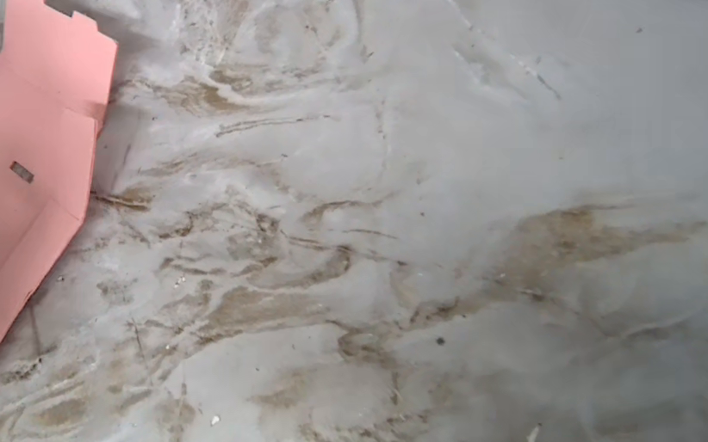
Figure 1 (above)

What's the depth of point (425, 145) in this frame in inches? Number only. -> 10.1
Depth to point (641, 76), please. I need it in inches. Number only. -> 10.1
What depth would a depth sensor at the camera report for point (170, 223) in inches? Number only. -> 10.2
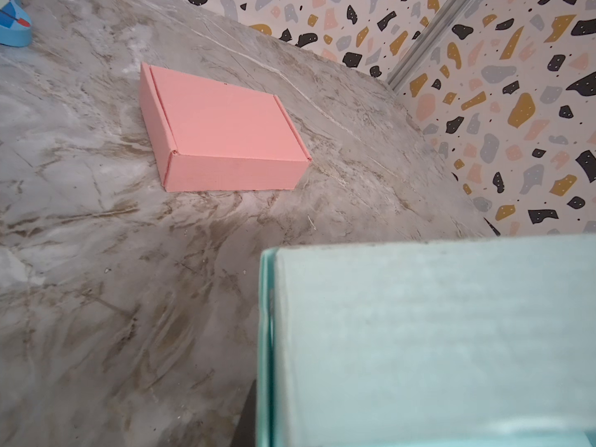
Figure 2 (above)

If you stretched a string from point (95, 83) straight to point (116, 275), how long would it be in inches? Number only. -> 7.5
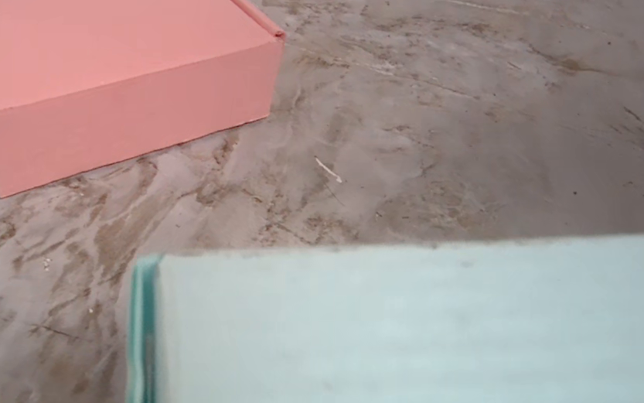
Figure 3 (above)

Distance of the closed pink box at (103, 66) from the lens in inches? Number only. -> 8.3
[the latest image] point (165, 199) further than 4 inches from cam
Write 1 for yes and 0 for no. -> 1
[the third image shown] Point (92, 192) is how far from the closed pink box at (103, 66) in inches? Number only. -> 2.0
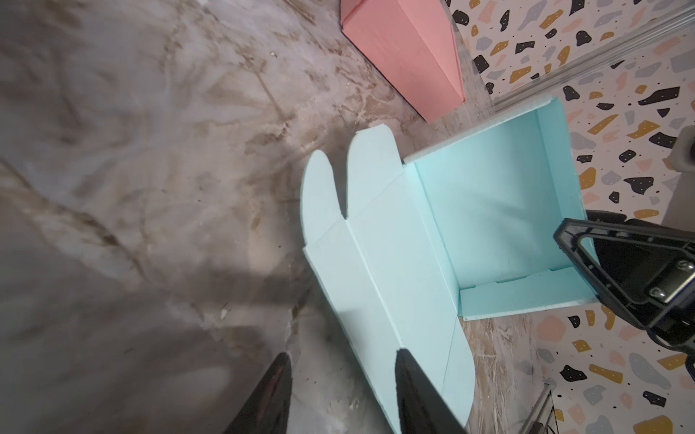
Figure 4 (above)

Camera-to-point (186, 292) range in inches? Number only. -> 3.4
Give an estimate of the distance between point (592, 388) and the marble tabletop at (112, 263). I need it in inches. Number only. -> 33.4
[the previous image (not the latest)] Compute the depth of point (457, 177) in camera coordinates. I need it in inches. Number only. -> 11.8
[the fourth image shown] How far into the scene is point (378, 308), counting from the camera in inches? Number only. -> 5.0
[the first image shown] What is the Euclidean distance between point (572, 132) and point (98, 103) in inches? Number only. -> 8.3
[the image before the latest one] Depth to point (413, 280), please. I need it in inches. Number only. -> 2.8
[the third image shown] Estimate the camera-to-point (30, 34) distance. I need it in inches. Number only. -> 8.4
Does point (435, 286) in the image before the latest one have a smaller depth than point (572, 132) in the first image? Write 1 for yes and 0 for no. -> 1
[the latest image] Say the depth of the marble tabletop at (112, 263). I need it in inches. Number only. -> 2.9
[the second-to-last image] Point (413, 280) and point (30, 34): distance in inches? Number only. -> 8.5
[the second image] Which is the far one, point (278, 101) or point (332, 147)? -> point (332, 147)
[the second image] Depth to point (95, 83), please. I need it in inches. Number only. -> 10.2
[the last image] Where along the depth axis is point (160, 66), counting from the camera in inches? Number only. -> 3.6
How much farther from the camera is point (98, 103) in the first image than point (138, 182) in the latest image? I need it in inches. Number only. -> 7.7
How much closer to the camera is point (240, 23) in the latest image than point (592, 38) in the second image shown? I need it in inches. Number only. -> 18.1
